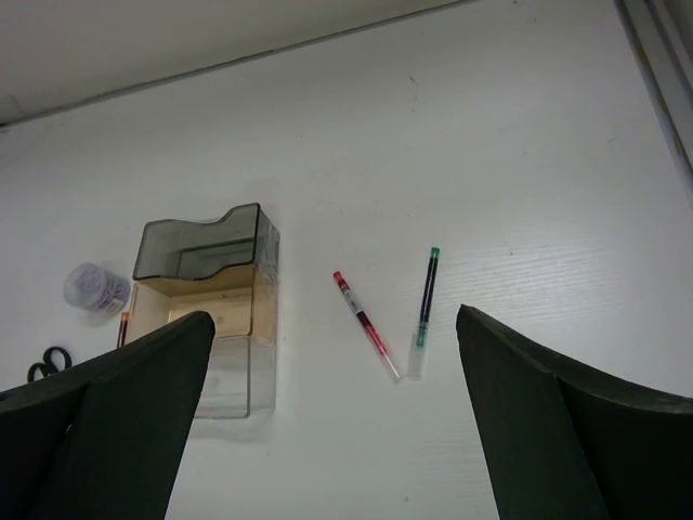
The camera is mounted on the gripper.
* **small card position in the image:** Not found
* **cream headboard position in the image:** Not in this picture
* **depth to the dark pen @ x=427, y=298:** 46.0 centimeters
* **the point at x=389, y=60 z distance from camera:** 60.4 centimeters
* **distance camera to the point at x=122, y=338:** 55.5 centimeters
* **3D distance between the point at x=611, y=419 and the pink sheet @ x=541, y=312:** Pink sheet not visible
